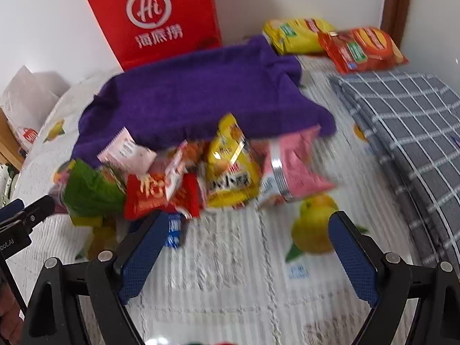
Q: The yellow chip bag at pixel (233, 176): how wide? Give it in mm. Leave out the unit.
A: 44
